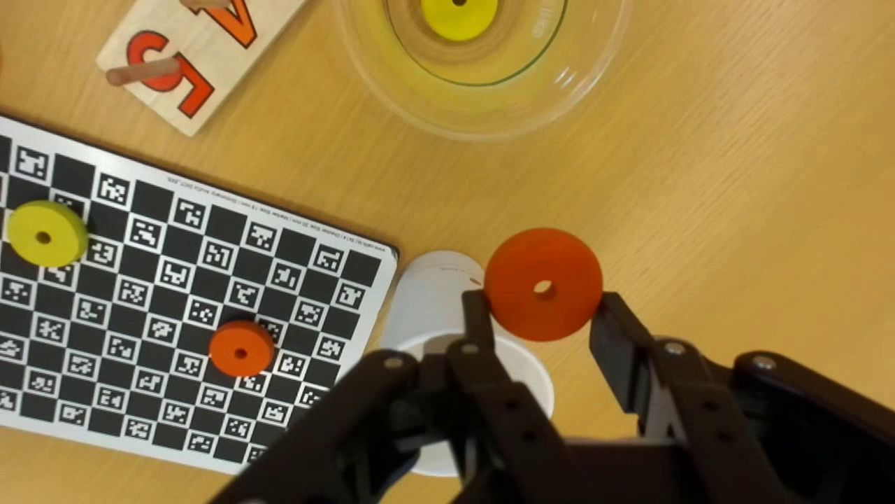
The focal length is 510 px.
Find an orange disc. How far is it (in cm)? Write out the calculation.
Pixel: (542, 271)
Endpoints: (491, 304), (599, 263)
Size in pixels = sqrt((599 - 491)^2 + (304 - 263)^2) = 116 px
Physical size: about 3.7 cm
Depth = focal length * physical size / size in pixels = 510 * 3.7 / 116 = 16.3 cm
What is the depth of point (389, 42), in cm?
26.1
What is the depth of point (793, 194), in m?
0.318
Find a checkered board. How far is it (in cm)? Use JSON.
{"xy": [200, 260], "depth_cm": 29.6}
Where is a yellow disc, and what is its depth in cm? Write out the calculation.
Pixel: (47, 232)
Endpoints: (47, 201), (47, 267)
Size in pixels = 267 - 201 = 66 px
Physical size: about 3.7 cm
Depth = focal length * physical size / size in pixels = 510 * 3.7 / 66 = 28.6 cm
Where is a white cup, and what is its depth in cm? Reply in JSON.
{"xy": [442, 274], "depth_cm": 28.2}
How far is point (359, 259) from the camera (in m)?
0.306
